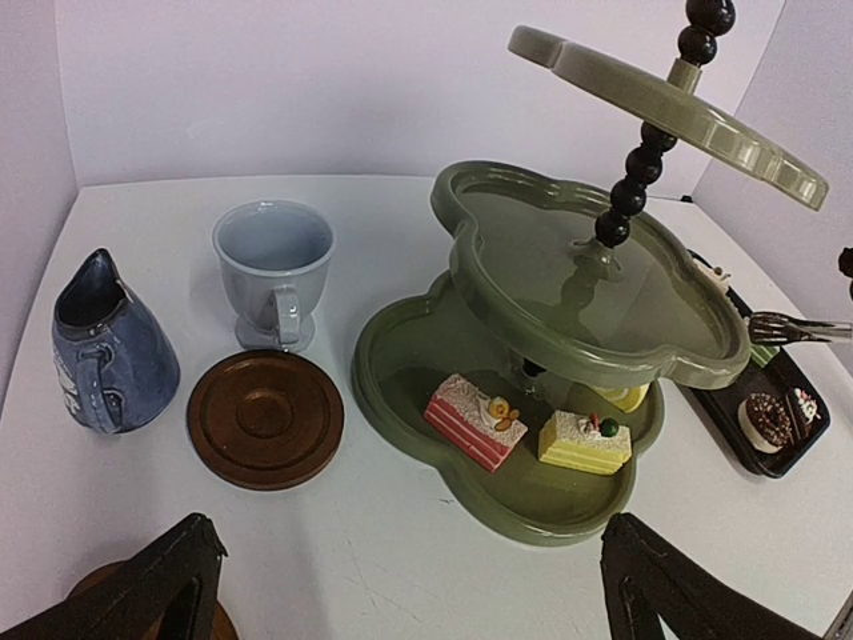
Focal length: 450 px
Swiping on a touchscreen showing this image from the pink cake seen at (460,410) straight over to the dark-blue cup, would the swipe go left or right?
left

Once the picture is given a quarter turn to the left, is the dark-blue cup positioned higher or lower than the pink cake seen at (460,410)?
lower

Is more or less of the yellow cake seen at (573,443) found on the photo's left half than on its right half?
less

